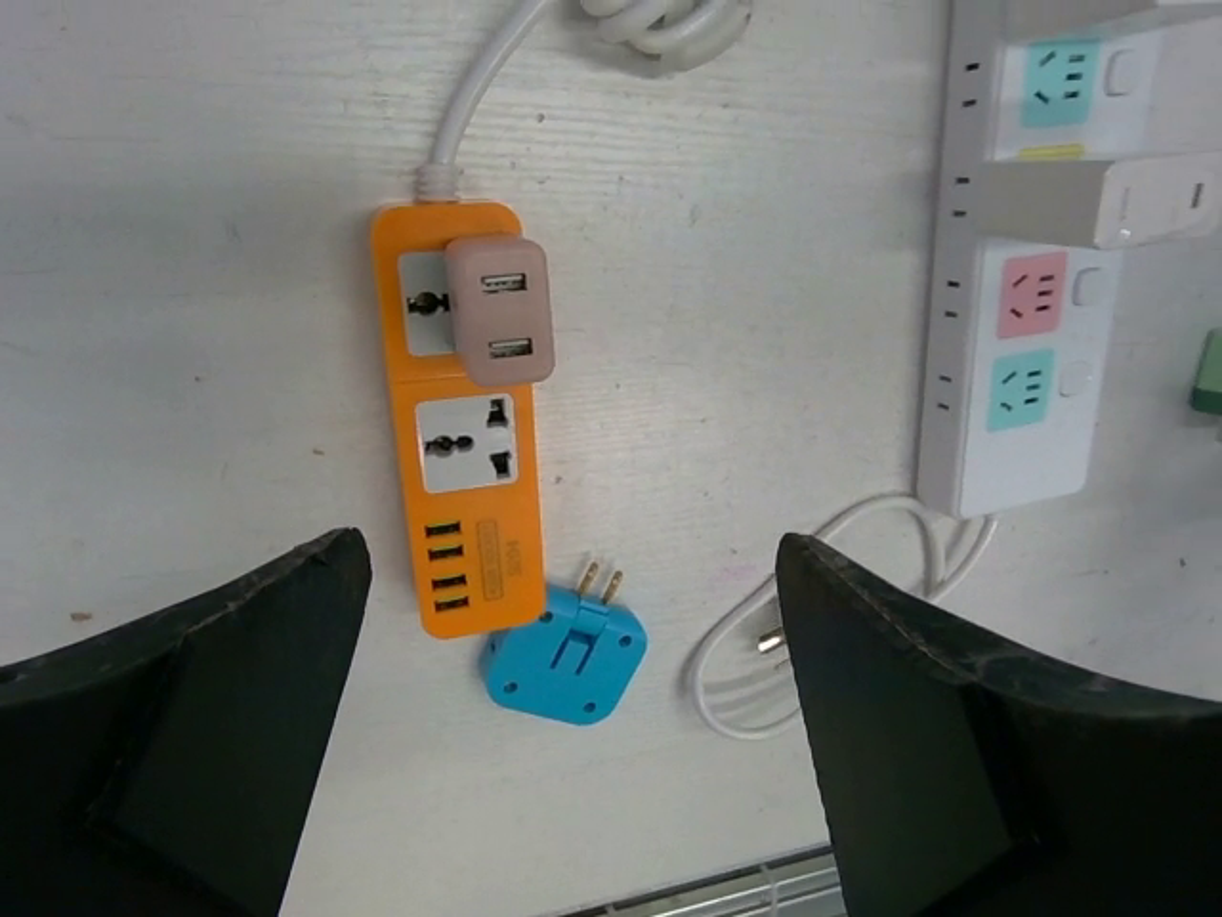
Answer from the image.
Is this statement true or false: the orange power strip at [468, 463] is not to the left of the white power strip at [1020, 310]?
False.
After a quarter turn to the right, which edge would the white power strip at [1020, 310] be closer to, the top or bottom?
Bottom.
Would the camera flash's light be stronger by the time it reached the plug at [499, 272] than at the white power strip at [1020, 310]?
Yes.
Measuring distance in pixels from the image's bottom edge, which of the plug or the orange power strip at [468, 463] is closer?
The orange power strip.
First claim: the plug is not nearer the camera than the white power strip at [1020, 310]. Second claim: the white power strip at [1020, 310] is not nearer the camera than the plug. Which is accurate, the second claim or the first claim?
The second claim.
